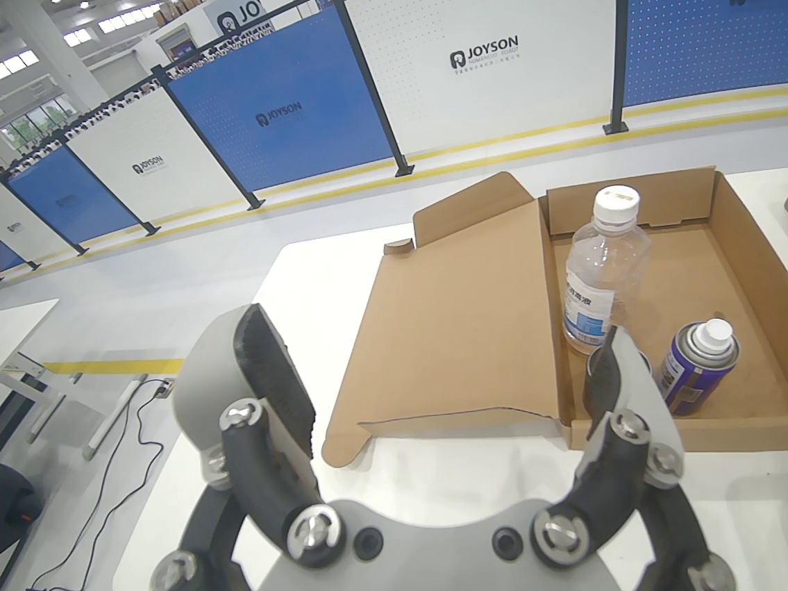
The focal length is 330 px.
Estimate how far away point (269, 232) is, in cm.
247.5
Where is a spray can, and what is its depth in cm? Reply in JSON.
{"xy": [698, 364], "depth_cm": 23.6}
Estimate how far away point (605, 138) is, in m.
2.018
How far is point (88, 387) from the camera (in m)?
1.885
